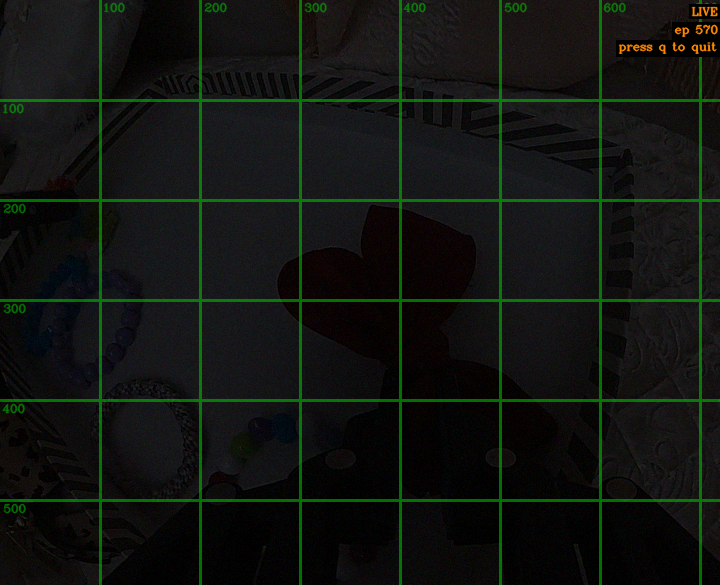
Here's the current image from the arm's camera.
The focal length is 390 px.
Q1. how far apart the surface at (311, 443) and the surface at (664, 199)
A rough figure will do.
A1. about 22 cm

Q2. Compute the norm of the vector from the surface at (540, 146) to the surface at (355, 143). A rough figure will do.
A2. about 10 cm

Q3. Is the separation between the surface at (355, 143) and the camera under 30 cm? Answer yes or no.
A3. yes

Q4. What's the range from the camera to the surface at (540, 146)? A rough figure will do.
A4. about 16 cm

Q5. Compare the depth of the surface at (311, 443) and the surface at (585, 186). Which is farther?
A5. the surface at (585, 186)

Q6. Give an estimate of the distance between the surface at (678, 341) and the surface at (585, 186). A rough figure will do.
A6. about 9 cm

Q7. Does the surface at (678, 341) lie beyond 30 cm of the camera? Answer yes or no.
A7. no

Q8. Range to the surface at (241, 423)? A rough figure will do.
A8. about 14 cm

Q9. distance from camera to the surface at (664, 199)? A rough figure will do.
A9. about 16 cm

